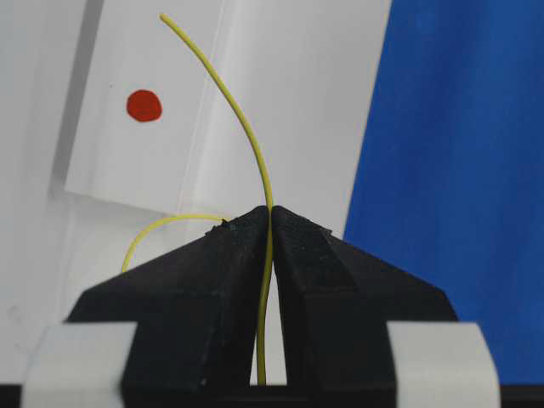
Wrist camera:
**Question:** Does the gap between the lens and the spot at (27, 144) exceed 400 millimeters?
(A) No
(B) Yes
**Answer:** A

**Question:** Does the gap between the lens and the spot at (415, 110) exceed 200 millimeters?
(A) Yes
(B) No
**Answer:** A

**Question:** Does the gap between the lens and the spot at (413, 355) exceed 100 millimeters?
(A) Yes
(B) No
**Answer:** B

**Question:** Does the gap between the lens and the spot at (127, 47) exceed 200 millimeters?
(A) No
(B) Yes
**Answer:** B

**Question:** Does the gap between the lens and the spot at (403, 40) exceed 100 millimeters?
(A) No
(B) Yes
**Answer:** B

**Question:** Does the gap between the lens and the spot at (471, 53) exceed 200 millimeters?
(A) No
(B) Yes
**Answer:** B

